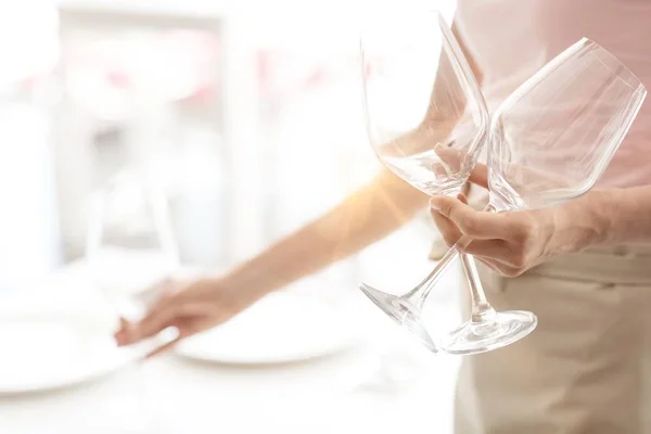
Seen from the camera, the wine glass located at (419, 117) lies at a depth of 0.817 metres.
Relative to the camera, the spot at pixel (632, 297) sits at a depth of 0.956 metres.
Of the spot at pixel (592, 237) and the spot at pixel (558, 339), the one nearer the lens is the spot at pixel (592, 237).
